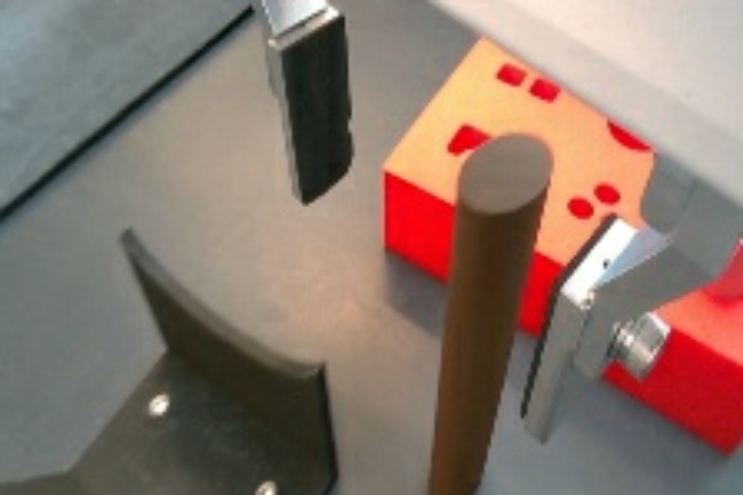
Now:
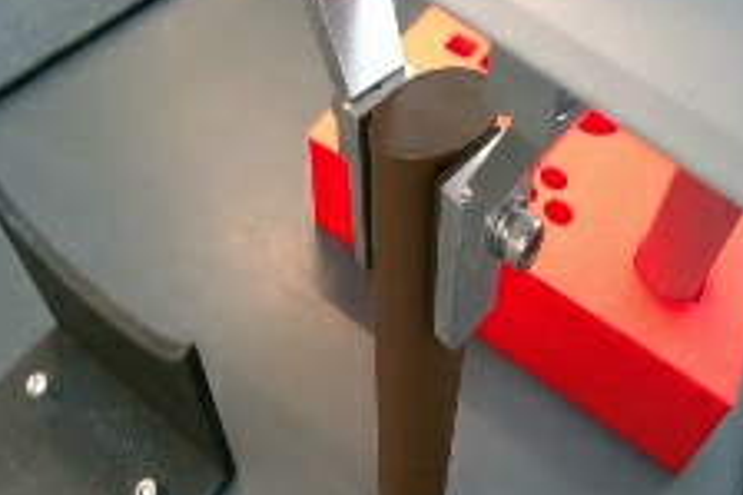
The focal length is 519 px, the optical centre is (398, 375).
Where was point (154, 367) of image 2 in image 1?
[278, 384]
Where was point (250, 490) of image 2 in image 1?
[352, 488]
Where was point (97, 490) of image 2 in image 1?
out of view
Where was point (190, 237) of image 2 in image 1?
[273, 265]
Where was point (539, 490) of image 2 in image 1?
[607, 475]
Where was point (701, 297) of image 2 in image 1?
out of view
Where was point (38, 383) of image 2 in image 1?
[160, 404]
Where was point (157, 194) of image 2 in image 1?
[238, 227]
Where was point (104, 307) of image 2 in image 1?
[230, 335]
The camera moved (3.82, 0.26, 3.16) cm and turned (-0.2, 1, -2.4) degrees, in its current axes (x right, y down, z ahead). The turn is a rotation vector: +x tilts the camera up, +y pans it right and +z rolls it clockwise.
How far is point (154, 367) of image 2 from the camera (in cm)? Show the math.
In image 1: (278, 384)
Lens distortion: small
With the camera's turn undone = (278, 384) rotated by (0.2, -1, 2.4) degrees = (268, 377)
Parallax in x = 268 − 154 = 114 px
Pixels from centre = 268 − 398 = -130 px
Depth = (focal length × move right − pixels from centre × move ahead) / parallax = (519 × 3.82 − (-130) × 3.16) / 114 = (1982.58 − (-410.8)) / 114 = 2393.38 / 114 = 21.0 cm
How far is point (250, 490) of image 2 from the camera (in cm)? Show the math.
In image 1: (352, 488)
Lens distortion: small, but non-square pixels can throw off triangulation
Depth by eye ≈ 24.2 cm
